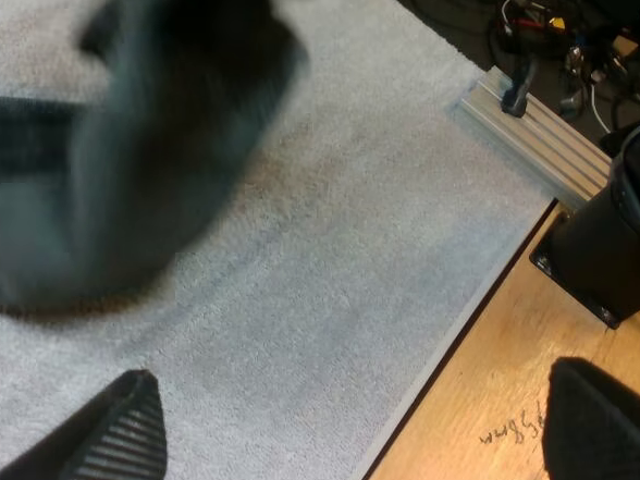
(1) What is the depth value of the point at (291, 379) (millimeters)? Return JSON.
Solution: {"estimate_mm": 414}
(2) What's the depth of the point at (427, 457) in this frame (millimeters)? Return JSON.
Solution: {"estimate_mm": 416}
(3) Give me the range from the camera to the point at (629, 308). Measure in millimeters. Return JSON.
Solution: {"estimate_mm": 519}
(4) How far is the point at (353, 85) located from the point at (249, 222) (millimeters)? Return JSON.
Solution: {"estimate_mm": 185}
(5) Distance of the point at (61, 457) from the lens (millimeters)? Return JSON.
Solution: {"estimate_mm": 74}
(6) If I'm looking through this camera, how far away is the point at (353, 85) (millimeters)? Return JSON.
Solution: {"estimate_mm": 580}
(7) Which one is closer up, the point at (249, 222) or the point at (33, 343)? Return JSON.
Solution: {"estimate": "point at (33, 343)"}
